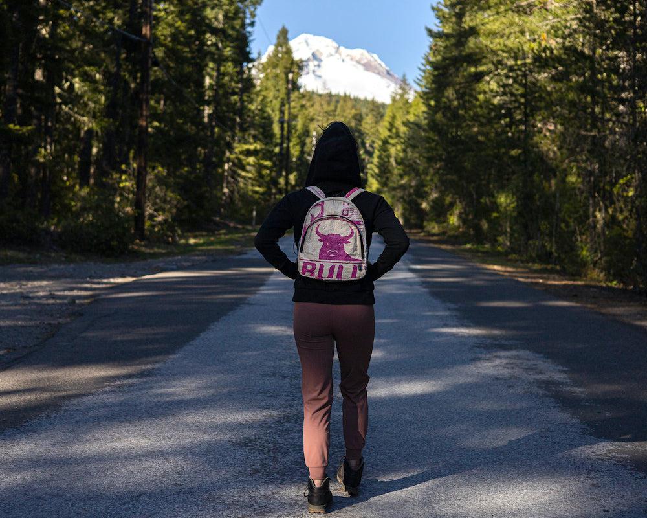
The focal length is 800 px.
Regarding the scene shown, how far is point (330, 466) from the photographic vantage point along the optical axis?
5.26 m

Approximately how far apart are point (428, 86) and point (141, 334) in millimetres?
60889

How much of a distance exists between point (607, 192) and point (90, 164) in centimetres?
2304

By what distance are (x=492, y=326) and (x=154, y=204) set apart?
73.2 ft

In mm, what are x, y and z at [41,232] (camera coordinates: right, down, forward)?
(-8259, -768, 23312)

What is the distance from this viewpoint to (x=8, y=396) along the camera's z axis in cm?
699

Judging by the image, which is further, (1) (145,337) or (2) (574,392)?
(1) (145,337)

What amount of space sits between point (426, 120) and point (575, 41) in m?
35.6

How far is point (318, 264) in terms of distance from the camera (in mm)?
4402

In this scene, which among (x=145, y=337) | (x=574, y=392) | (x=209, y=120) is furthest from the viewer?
(x=209, y=120)

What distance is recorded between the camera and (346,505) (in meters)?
4.57

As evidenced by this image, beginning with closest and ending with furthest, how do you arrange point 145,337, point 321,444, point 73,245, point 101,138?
point 321,444 → point 145,337 → point 73,245 → point 101,138

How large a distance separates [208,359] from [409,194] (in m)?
65.3

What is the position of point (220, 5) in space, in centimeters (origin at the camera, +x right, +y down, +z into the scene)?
(-703, -1725, 5416)

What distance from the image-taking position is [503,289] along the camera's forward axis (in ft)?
59.1

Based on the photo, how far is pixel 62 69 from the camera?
26406mm

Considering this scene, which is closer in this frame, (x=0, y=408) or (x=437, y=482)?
(x=437, y=482)

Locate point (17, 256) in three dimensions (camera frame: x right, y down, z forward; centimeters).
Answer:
(-811, -8, 2109)

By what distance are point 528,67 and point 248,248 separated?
12917 millimetres

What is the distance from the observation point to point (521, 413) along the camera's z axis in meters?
6.80

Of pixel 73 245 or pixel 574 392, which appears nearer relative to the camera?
pixel 574 392

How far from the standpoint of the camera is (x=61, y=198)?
37594mm

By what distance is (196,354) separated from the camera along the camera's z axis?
30.2 ft
